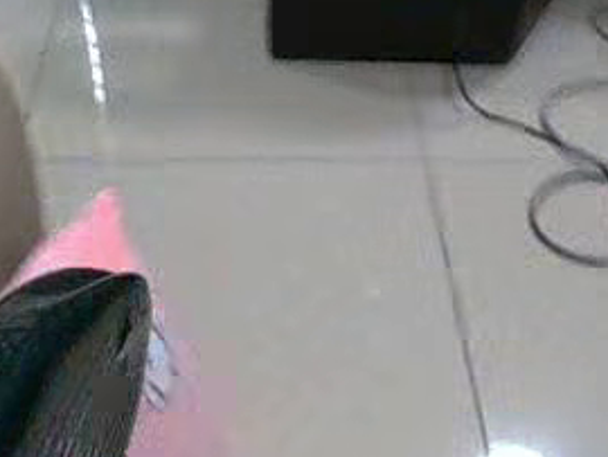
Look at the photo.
Depth reading at the surface at (140, 336)? around 10.8cm
For the surface at (480, 84) and the surface at (460, 228), whose distance to the camera is larger? the surface at (480, 84)
Would the surface at (408, 422) be farther from the viewpoint than the surface at (442, 149)? no
Along the viewing direction, how far away is the surface at (469, 282)? around 108.5cm
Tell me if the surface at (408, 269) is beyond 60cm from the camera. yes
Find the real distance, not the image one, between the surface at (460, 228) and the surface at (140, 336). around 106.2cm
